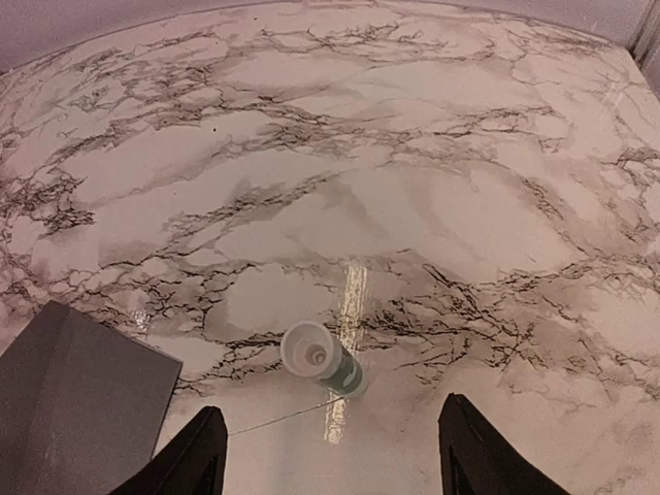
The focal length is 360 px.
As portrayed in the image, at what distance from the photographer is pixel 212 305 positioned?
8.30 inches

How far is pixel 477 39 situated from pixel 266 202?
280 mm

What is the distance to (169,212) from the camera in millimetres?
245

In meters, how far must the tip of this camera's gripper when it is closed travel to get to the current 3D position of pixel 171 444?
0.04

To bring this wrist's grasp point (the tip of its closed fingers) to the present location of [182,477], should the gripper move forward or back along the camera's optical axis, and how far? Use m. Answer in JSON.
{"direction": "back", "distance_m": 0.028}

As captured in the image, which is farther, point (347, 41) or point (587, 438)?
point (347, 41)

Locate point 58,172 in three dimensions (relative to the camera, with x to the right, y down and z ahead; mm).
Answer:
(-266, -73, 286)

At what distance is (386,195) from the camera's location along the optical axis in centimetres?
23.1

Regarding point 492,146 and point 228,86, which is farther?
point 228,86

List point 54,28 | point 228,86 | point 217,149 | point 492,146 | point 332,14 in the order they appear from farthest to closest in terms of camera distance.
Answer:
point 54,28 > point 332,14 > point 228,86 > point 217,149 > point 492,146

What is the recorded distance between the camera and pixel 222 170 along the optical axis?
25.5 cm

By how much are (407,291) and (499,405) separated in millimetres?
86

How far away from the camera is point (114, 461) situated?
6.65 inches

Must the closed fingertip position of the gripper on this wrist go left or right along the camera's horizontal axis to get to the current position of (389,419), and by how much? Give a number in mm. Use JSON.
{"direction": "right", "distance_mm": 35}

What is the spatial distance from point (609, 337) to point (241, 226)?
10.09 inches

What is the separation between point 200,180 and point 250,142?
4.8 cm

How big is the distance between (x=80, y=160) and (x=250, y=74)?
0.19 metres

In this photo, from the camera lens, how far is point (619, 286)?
0.18 meters

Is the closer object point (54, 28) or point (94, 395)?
point (94, 395)

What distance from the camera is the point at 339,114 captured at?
0.27 meters

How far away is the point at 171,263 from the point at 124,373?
0.08m

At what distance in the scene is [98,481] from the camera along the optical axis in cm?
16.2

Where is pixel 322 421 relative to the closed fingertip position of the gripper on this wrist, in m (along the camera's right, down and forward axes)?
(-0.001, 0.043, 0.082)

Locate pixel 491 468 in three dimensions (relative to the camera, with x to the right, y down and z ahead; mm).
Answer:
(37, 49, 61)

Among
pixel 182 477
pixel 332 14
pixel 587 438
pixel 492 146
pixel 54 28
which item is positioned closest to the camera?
pixel 182 477

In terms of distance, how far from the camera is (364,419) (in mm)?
174

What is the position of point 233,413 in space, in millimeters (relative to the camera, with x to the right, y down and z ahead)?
(-50, 95, 182)
